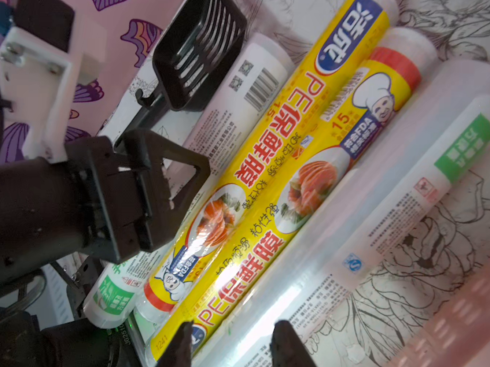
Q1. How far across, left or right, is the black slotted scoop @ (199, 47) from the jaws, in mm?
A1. 39 millimeters left.

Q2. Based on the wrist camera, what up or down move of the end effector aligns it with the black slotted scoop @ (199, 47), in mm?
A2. 102 millimeters up.

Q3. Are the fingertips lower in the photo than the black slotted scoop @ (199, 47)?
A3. Yes.

